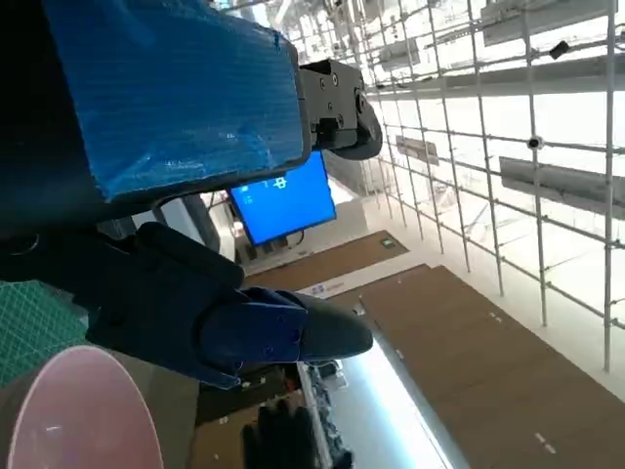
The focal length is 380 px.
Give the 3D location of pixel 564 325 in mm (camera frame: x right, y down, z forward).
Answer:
(1758, 616, 2629)

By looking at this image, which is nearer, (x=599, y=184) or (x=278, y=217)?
(x=278, y=217)

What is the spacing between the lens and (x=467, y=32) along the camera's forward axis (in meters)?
2.866

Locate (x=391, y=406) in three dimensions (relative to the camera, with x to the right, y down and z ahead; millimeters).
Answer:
(520, 1106, 2482)

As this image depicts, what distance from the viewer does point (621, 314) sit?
244.3cm

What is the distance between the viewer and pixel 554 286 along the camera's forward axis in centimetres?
284.6

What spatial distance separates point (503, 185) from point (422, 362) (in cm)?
159.0

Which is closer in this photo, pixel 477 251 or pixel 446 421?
pixel 446 421

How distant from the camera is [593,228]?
8.068ft

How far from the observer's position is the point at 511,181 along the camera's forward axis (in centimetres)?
299.9

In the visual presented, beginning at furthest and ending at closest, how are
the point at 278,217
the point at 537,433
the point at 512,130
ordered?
the point at 512,130 → the point at 537,433 → the point at 278,217

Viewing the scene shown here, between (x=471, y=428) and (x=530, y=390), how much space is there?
442 mm

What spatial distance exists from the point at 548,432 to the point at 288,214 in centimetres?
177.9

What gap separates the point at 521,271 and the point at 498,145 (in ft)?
3.444

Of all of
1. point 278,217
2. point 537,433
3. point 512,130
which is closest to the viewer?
point 278,217

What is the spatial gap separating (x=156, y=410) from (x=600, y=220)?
2906mm

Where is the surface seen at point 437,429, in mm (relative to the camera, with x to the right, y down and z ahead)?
(709, 1085, 2143)

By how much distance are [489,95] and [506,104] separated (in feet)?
0.458

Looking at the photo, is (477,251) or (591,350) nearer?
(591,350)

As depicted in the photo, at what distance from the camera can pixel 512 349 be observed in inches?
97.51

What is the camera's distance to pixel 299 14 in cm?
424.5

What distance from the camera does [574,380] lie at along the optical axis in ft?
7.143

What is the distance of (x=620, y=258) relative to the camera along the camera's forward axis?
234.8 cm
